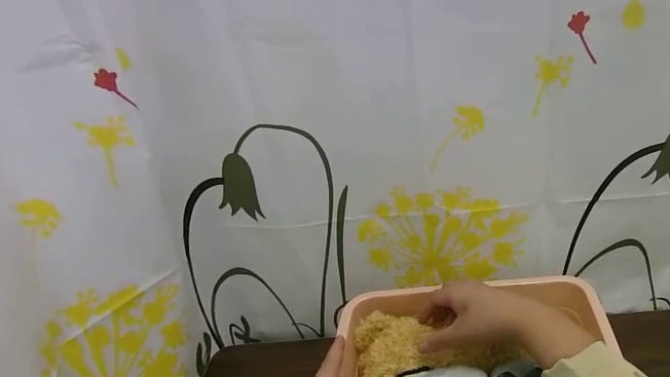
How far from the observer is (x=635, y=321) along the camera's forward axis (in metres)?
0.732

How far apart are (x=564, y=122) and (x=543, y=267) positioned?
0.821 ft

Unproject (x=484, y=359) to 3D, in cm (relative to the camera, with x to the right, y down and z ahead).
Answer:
(16.8, 21.8, 54.0)

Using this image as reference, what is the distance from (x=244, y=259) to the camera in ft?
2.685

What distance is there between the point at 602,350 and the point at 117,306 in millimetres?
564

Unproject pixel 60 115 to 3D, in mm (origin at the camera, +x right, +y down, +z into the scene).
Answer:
(-275, -79, 620)

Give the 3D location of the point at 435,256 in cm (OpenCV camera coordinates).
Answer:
(15.0, 11.2, 74.6)

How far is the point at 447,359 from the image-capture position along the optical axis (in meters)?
0.549

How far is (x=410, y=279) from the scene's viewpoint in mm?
770

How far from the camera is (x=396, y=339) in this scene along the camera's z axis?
23.09 inches

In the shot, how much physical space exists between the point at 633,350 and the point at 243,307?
0.654 m

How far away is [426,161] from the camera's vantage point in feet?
2.220

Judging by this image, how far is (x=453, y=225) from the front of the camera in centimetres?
71.2

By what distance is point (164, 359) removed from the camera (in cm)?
71.8

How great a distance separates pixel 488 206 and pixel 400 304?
0.213 m

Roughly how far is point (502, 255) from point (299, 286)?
0.326 metres

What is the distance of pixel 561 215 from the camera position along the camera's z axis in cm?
68.8
